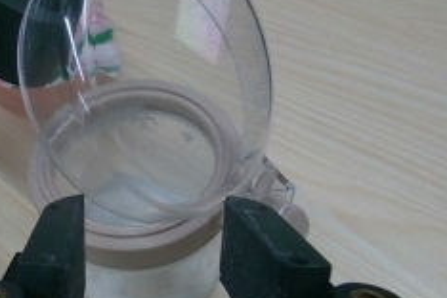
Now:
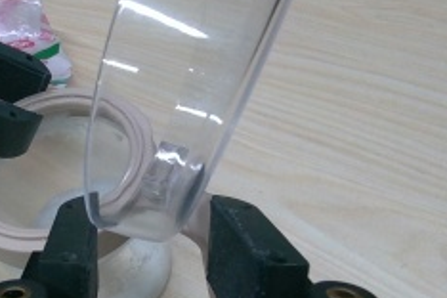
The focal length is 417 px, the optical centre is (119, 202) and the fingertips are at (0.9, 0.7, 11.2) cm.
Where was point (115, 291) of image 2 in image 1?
[163, 291]
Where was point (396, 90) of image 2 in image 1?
out of view
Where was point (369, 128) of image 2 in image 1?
[423, 145]
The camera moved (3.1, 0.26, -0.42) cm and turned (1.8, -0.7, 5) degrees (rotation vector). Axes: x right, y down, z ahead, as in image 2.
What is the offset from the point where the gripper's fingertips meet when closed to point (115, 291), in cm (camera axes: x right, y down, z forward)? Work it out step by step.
Same point in image 1: (163, 291)
Lens distortion: small
Without the rotation = (163, 291) rotated by (-1.8, 0.7, -5) degrees = (177, 300)
Disparity in x = 177 − 115 = 62 px
Pixels from centre = 177 − 119 = 58 px
Depth = (focal length × move right − pixels from centre × move ahead) / disparity = (417 × 3.1 − 58 × (-0.42)) / 62 = (1292.7 − (-24.36)) / 62 = 1317.06 / 62 = 21.2 cm
Right of the camera = (x − centre x) × depth / focal length = (115 − 119) × 21.2 / 417 = -0.2 cm
Down from the camera = (y − centre y) × depth / focal length = (291 − 202) × 21.2 / 417 = 4.5 cm
Offset = (right, down, depth) − fingertips = (-0.2, 4.5, 21.2) − (0.9, 0.7, 11.2) = (-1.1, 3.8, 10.0) cm
If I closed now, would that point be between the fingertips? no
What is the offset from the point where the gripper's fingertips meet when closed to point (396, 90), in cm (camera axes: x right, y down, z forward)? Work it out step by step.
Same point in image 1: out of view, so can't triangulate
Estimated depth ≈ 26.8 cm
Right of the camera ≈ 18.0 cm
Down from the camera ≈ -7.2 cm
Offset = (right, down, depth) − fingertips = (18.0, -7.2, 26.8) − (0.9, 0.7, 11.2) = (17.1, -7.9, 15.6) cm
If I closed now, would that point be between the fingertips? no
